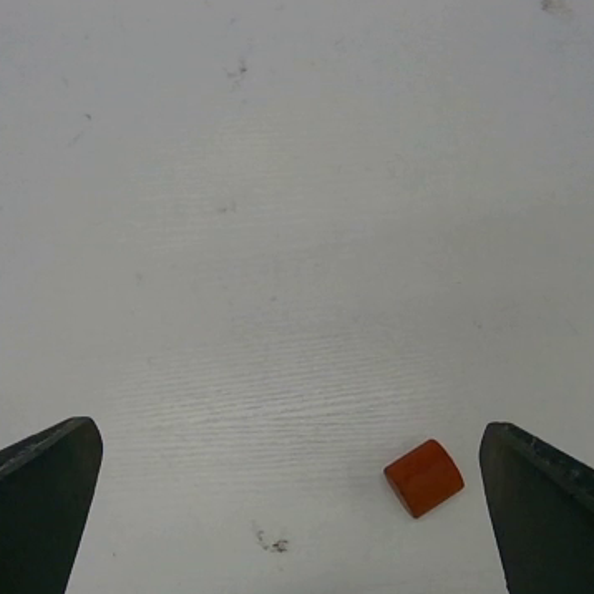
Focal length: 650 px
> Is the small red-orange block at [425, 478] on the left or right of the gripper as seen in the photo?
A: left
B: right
B
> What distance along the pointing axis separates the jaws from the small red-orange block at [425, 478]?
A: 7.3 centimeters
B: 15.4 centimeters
A
